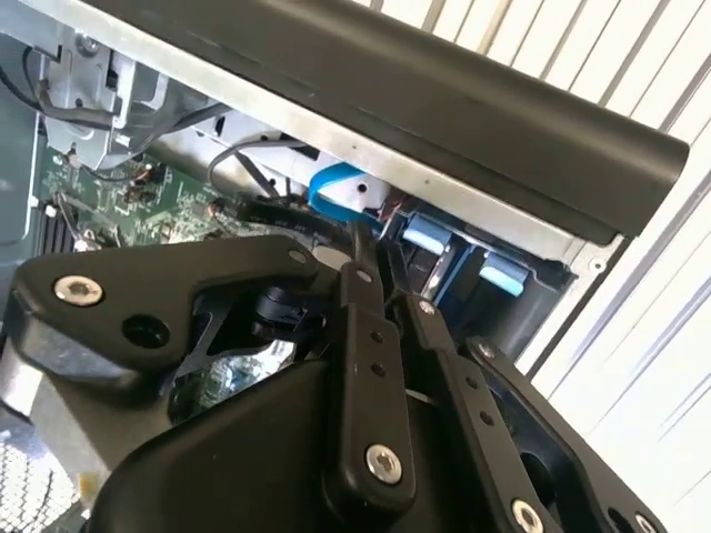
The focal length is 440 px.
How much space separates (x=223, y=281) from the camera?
94 mm

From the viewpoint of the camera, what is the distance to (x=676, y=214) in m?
0.282

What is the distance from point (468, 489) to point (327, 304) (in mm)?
55

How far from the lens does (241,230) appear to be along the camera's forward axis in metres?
0.351

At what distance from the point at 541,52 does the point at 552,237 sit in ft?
0.644

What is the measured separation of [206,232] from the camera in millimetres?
364

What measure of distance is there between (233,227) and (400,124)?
0.236 m

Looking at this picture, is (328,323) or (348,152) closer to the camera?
(328,323)

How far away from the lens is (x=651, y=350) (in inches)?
12.19

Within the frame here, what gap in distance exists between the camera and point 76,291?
0.069 m

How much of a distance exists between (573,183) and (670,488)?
0.327m

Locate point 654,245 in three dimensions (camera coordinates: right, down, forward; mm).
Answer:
(201, -13, 291)

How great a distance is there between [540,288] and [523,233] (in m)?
0.029

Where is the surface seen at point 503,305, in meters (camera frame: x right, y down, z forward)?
(0.086, 0.023, 0.252)

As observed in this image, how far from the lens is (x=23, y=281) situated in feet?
0.215

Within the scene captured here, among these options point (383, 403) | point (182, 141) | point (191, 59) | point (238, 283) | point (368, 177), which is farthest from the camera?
point (182, 141)

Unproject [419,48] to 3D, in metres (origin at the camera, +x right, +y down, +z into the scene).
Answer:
(0.021, -0.071, 0.143)

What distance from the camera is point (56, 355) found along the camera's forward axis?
6.3cm

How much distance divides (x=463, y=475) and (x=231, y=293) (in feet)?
0.192

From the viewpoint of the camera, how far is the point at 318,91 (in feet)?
0.502

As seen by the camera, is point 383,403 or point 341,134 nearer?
point 383,403

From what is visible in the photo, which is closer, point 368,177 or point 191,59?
point 191,59

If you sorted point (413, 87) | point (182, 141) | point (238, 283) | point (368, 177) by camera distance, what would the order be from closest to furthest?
1. point (238, 283)
2. point (413, 87)
3. point (368, 177)
4. point (182, 141)
